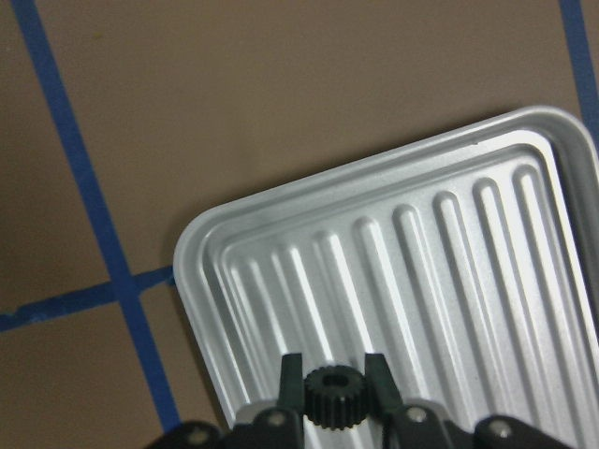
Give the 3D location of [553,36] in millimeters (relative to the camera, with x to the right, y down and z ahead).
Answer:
(117, -88, 202)

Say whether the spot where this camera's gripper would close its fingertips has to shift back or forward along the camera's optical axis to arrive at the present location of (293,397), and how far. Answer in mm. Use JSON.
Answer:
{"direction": "back", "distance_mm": 33}

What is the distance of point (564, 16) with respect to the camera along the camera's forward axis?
201mm

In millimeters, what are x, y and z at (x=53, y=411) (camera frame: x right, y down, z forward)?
(-121, 91, 211)

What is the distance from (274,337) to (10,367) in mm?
128

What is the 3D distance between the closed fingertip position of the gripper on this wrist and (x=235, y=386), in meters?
0.068

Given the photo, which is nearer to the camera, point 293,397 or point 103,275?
point 293,397

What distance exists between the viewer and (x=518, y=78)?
7.98 inches

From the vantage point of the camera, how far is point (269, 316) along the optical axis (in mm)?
208

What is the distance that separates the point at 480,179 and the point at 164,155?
148mm

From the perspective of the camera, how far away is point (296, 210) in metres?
0.203

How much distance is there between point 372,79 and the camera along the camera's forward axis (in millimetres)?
200

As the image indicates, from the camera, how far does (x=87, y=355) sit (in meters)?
0.209

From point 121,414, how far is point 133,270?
73 mm

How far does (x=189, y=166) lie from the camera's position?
20.1cm

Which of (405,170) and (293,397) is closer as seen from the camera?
(293,397)

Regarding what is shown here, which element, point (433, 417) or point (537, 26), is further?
point (537, 26)

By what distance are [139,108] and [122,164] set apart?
0.088ft

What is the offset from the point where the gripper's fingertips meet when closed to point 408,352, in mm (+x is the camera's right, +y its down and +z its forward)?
(41, 5, 53)

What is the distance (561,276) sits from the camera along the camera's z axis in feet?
0.695

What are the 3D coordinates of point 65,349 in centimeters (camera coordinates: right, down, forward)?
(-11.3, 6.0, 20.8)

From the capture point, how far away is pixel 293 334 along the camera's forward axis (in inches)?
8.26

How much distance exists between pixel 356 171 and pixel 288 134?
0.036m

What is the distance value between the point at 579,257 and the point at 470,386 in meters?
0.083

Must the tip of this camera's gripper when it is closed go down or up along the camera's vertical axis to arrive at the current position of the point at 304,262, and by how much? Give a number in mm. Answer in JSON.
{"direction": "up", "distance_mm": 40}
